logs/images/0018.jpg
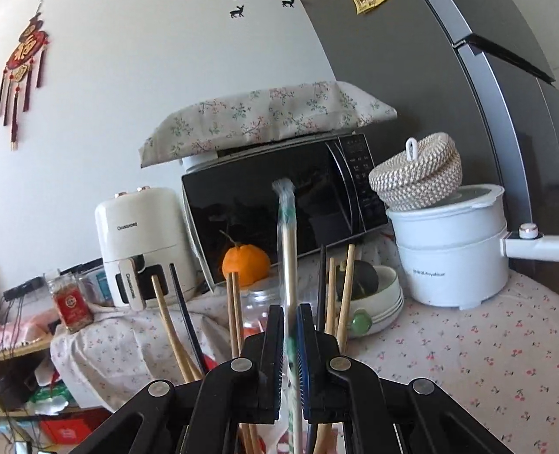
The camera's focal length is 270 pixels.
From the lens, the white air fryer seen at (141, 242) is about 55.8 cm away.
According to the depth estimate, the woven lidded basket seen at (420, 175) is 34.6 cm from the camera.
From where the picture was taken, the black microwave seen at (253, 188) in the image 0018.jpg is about 56.2 cm away.
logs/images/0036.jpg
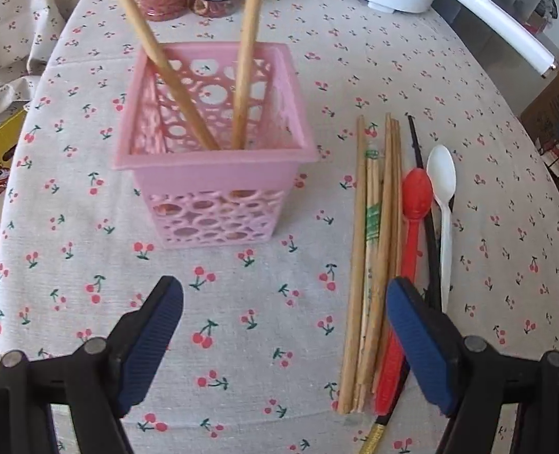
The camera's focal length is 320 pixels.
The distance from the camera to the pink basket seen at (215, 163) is 11.0 cm.
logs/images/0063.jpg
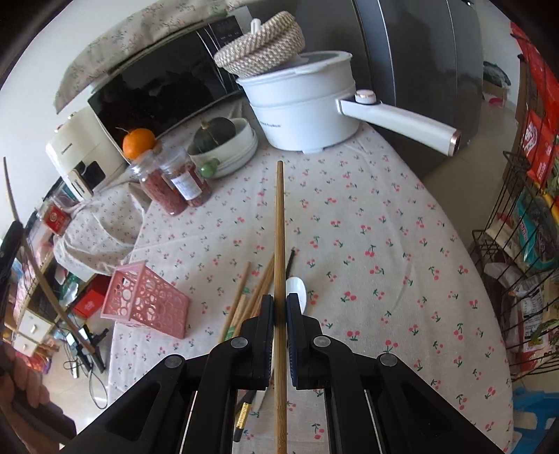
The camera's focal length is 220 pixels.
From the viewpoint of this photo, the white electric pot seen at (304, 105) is 30.7 cm away.
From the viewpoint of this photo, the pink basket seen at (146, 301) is 21.4 cm away.
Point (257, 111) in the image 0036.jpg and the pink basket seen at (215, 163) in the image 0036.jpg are 8.7 cm apart.
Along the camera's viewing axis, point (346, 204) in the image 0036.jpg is 23.0 cm out.
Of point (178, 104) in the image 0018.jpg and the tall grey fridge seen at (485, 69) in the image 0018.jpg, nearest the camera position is the tall grey fridge seen at (485, 69) in the image 0018.jpg.
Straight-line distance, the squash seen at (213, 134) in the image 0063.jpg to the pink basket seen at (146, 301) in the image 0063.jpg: 34.3 cm.
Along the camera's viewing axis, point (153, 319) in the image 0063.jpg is 21.6 cm out.
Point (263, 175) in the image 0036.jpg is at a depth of 12.7 cm.
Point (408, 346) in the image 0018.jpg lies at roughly 33.2 cm from the camera.
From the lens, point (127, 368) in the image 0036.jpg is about 6.8 cm away.
